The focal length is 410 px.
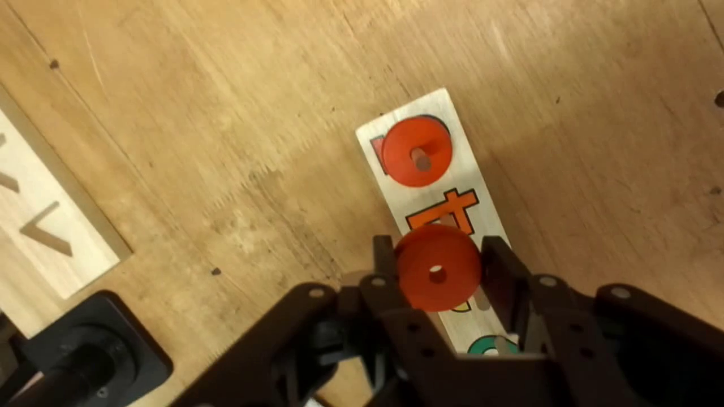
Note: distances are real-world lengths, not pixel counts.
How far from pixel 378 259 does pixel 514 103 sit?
5.26 inches

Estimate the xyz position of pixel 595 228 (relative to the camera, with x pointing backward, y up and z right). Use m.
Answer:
(-0.238, -0.013, 0.133)

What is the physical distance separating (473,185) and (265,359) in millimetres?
173

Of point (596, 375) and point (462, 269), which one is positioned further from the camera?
point (462, 269)

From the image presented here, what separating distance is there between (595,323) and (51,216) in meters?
0.291

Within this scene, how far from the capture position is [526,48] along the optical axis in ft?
0.718

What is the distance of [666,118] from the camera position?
0.725 feet

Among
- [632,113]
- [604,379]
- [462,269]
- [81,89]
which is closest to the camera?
[604,379]

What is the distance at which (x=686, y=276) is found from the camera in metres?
0.240

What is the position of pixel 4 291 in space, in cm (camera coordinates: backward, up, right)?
(-28.2, -5.8, -24.5)

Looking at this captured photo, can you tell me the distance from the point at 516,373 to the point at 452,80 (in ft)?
0.564

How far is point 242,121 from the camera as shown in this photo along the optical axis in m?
0.241

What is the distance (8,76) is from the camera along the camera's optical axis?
0.810ft

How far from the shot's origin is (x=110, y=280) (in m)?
0.275

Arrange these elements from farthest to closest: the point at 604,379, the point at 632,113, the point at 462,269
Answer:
the point at 632,113, the point at 462,269, the point at 604,379

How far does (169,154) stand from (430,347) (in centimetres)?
21.6

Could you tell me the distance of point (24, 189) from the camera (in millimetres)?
251

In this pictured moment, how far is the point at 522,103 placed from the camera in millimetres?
226

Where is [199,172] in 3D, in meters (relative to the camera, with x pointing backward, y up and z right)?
(-0.251, 0.020, -0.099)

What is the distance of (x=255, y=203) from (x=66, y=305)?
154mm

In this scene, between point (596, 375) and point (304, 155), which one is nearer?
point (596, 375)

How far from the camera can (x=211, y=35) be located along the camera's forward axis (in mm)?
231
